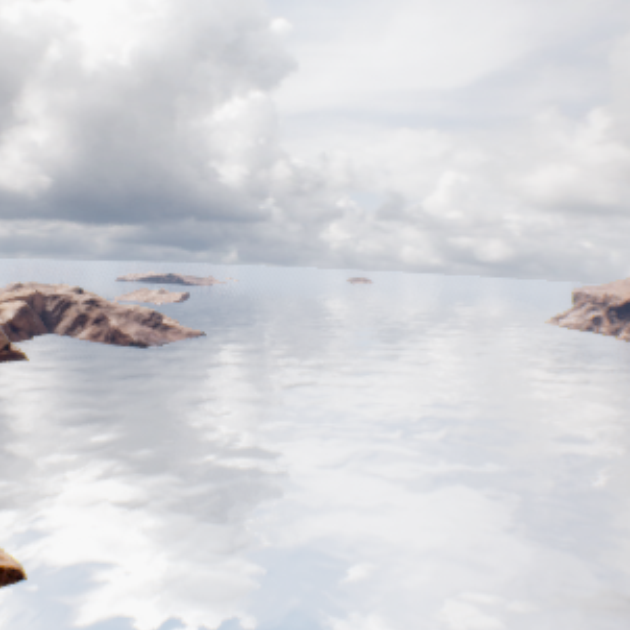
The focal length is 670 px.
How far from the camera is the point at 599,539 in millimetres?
68480

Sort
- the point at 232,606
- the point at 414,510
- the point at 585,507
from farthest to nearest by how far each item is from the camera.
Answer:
the point at 585,507 → the point at 414,510 → the point at 232,606

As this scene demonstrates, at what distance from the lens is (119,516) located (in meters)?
62.6

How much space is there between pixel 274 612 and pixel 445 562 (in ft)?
55.1

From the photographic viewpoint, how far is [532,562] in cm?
6248

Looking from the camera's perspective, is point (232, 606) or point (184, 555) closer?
point (232, 606)

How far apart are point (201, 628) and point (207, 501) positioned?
20.8 m

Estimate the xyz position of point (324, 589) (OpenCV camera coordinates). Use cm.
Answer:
(-5, 1980, 5433)

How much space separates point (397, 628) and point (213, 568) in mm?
14308

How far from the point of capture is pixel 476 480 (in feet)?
264

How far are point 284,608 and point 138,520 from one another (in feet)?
58.1

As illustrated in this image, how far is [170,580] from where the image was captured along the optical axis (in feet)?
173

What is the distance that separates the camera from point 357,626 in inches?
1969

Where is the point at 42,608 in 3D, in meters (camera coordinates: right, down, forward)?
(-19.18, 19.85, 47.35)

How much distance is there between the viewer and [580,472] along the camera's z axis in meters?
86.6

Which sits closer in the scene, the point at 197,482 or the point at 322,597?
the point at 322,597

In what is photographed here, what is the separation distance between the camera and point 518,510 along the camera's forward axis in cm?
7344

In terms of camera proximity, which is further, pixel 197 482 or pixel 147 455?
pixel 147 455

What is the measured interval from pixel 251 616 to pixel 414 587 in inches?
527

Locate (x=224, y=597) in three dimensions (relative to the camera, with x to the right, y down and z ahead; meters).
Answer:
(-7.18, 19.86, 51.56)

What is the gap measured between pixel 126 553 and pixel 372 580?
19440mm

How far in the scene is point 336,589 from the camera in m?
54.6

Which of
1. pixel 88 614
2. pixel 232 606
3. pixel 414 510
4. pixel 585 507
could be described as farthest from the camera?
pixel 585 507
